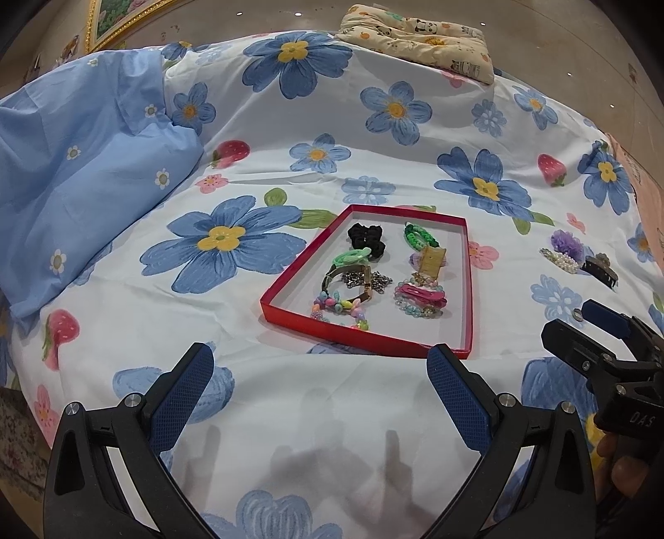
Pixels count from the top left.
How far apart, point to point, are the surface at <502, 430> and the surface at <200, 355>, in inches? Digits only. 4
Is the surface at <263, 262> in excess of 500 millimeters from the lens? no
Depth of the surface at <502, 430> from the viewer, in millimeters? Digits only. 49
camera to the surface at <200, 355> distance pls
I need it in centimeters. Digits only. 9
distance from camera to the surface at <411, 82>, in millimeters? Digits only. 473
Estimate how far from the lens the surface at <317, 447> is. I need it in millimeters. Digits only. 122
